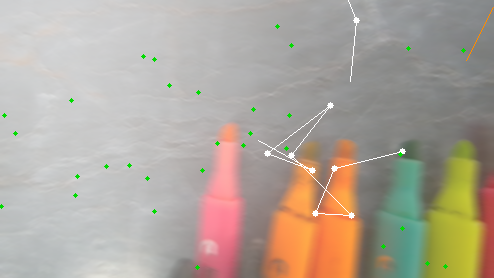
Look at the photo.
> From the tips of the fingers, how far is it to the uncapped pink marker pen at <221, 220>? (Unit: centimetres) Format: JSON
{"estimate_cm": 2.1}
